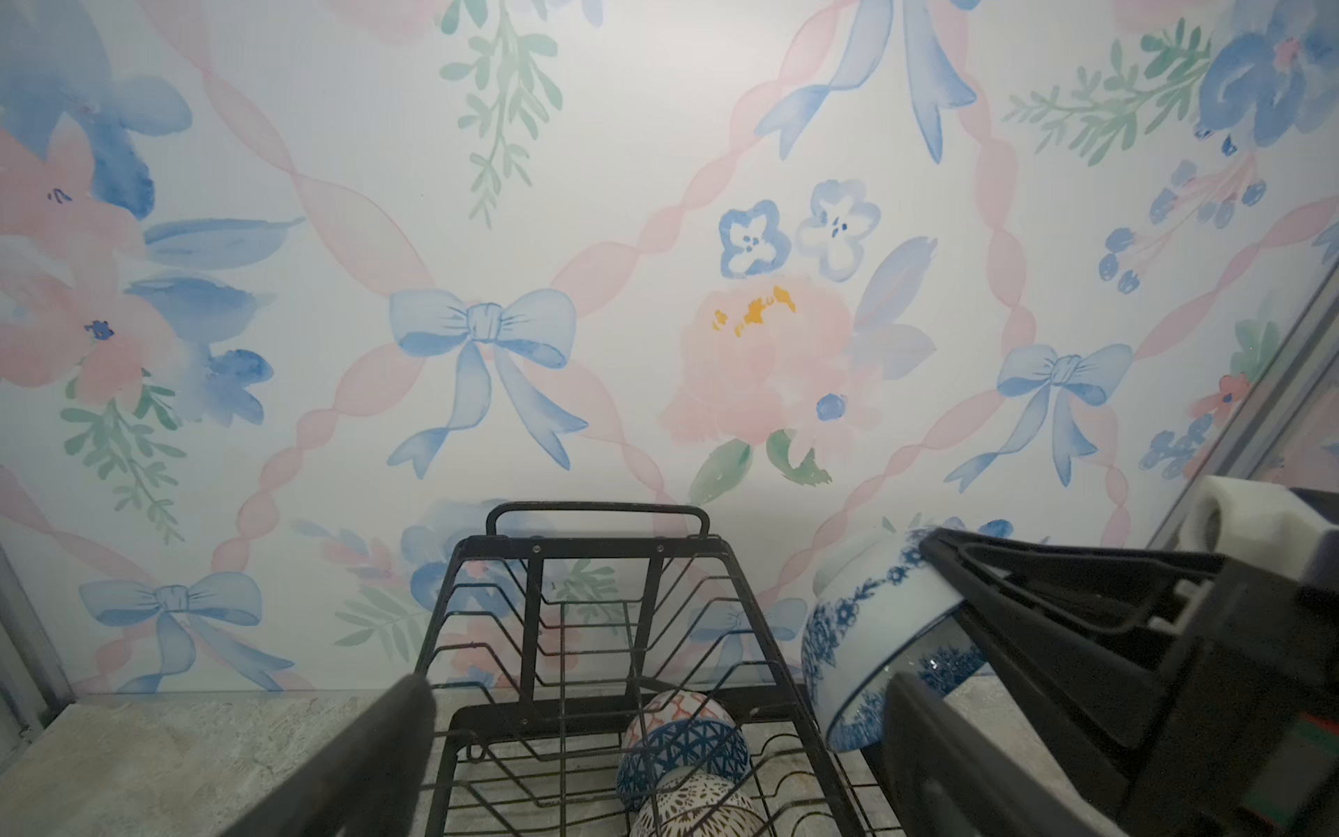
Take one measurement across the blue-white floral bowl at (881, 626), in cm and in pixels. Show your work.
Real size ≈ 6.8 cm
Edges: (801, 663), (960, 604)
Apparent size = √((960 - 801)² + (663 - 604)²) = 170 px
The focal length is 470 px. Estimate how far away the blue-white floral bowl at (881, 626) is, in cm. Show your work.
Distance = focal length × real size / apparent size = 470 × 6.8 / 170 = 18.8 cm
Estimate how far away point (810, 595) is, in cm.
55.1
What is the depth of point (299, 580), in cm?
44.5
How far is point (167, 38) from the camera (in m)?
0.285
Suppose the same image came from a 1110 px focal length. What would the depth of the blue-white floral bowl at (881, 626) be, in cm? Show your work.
Distance = focal length × real size / apparent size = 1110 × 6.8 / 170 = 44.4 cm
